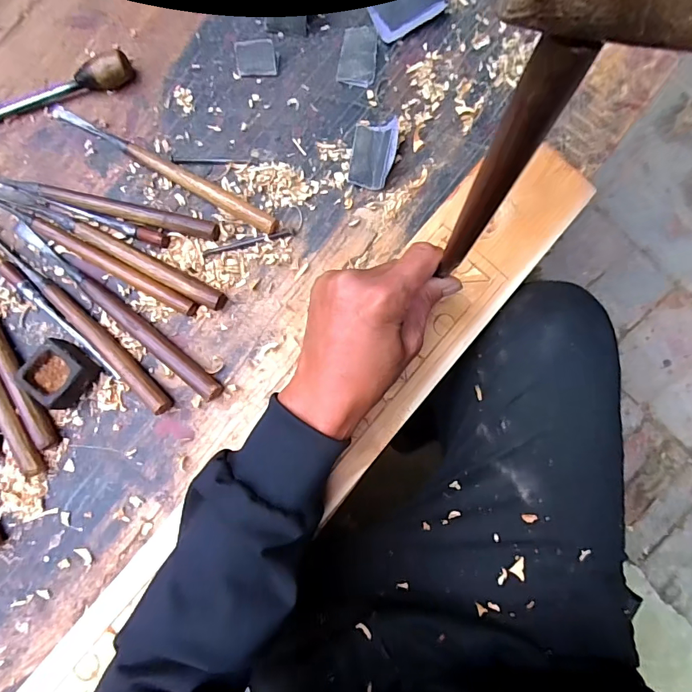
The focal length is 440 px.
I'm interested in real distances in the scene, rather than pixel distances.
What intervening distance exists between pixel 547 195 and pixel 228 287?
298 mm

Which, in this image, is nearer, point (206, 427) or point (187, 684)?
point (187, 684)

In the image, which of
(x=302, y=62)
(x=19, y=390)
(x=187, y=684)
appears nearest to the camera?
(x=187, y=684)

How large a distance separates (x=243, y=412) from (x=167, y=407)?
0.216 ft

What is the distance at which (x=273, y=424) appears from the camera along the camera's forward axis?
31.3 centimetres

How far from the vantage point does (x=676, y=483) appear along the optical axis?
82.6 centimetres

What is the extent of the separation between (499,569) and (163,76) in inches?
22.50

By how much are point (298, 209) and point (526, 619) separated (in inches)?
16.72

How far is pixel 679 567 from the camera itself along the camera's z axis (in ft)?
2.644

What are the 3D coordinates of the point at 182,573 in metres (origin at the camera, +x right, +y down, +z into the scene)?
(-0.107, 0.149, 0.289)

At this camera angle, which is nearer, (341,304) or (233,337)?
(341,304)

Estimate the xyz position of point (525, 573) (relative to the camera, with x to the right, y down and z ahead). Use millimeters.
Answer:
(159, 202, 391)

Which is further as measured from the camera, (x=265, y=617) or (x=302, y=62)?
(x=302, y=62)

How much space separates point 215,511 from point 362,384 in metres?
0.127

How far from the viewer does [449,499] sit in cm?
43.5

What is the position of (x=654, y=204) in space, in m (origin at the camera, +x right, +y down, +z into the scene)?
(0.626, -0.286, 0.894)

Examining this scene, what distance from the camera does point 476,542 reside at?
416 millimetres

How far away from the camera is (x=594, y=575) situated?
1.242 ft

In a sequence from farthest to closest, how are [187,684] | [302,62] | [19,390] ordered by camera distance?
[302,62] > [19,390] > [187,684]

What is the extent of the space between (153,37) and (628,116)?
1.557ft

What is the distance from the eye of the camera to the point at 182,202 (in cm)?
42.3

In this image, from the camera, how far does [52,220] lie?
1.356 feet

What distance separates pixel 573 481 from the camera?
1.208 feet
